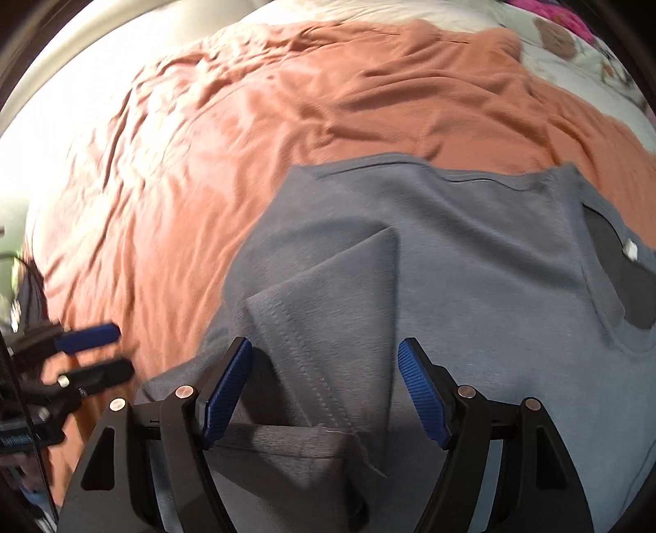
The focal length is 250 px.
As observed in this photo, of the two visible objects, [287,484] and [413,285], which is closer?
[287,484]

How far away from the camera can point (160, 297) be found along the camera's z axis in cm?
22.3

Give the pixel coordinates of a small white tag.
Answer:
(631,249)

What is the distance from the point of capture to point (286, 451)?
0.090 metres

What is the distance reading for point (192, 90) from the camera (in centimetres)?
37.6

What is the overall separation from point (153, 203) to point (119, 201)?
109 millimetres

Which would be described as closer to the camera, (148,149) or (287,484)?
(287,484)

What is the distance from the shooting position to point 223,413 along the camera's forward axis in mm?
75

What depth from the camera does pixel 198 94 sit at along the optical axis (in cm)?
37.1

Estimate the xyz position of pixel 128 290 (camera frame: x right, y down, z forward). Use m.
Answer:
(-0.222, 0.016, 0.233)

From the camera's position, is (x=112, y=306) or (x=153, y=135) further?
(x=153, y=135)

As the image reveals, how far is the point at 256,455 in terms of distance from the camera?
9.2 centimetres

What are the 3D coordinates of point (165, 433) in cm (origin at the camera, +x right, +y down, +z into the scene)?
(-4.3, 4.2, 5.1)

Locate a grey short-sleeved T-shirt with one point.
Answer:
[472,254]

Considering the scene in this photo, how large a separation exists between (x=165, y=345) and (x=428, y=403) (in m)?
0.218

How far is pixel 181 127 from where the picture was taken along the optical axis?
33.4 cm

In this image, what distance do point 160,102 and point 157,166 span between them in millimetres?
180

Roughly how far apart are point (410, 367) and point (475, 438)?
4.7cm

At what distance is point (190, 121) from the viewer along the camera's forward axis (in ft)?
1.099
